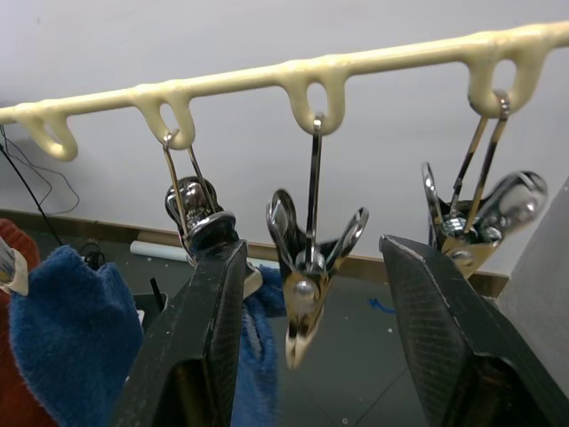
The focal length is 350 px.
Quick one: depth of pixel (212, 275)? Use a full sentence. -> In camera coordinates, pixel (212, 275) has a depth of 7.8 cm.
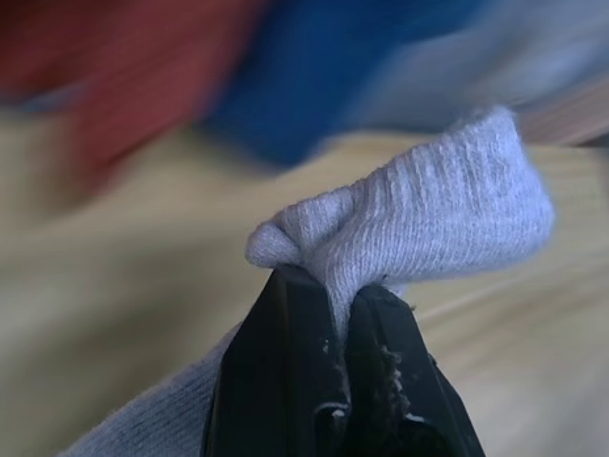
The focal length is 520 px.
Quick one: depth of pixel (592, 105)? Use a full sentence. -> In camera coordinates, pixel (592, 105) has a depth of 47.8 cm.
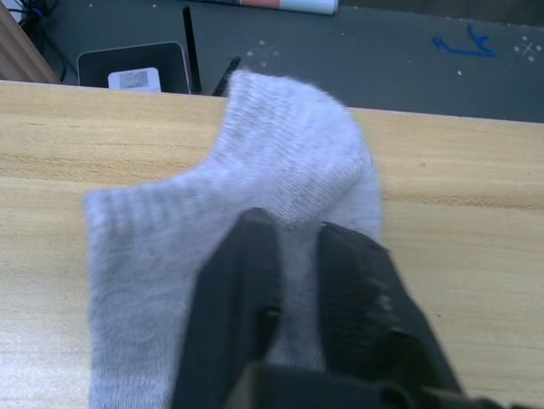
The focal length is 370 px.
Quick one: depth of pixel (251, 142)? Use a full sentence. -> In camera coordinates, pixel (251, 142) has a depth of 10.9 cm.
